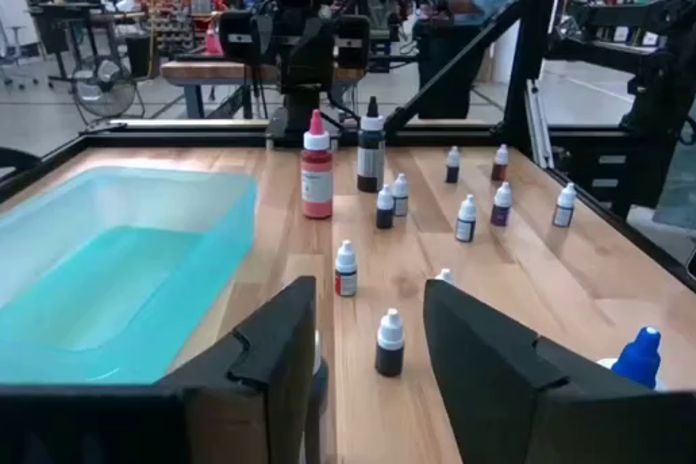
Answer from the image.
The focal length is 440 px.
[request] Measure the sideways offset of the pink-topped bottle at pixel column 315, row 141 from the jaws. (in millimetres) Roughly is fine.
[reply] left 35 millimeters
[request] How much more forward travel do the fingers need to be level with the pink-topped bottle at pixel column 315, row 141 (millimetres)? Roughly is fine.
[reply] 367 millimeters
